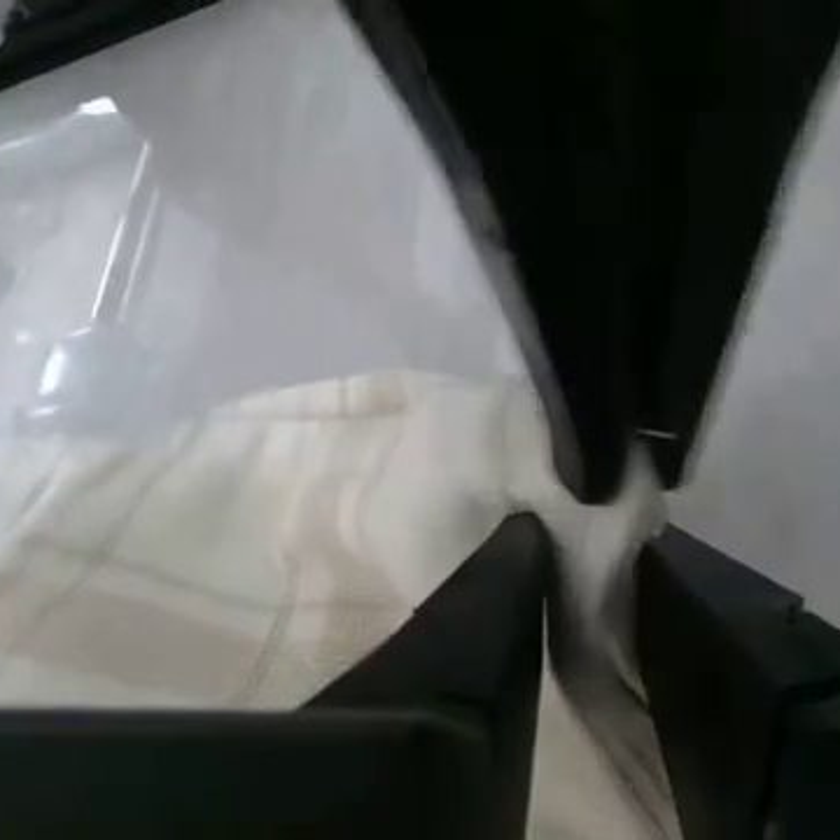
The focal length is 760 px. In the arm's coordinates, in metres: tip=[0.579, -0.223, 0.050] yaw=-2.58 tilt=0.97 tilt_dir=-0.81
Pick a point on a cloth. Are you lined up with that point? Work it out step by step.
Cloth: pixel (178, 572)
Spot straight below the gripper: (577, 560)
Error right in the image ≈ -0.106 m
Error up in the image ≈ 0.028 m
Image right, in the arm's axes = (cos(yaw), sin(yaw)) = (cos(-2.58), sin(-2.58)) = (-0.846, -0.533)
Image up, in the arm's axes = (-sin(yaw), cos(yaw)) = (0.533, -0.846)
Move = error right * image right + error up * image up = -0.106 * (-0.846, -0.533) + 0.028 * (0.533, -0.846) = (0.105, 0.033) m
Target = tip + move = (0.579, -0.223) + (0.105, 0.033) = (0.684, -0.190) m
Distance to move = sqrt(0.105^2 + 0.033^2) = 0.110 m
Lined up (within 0.02 m)? 0.110 >= 0.02, so no
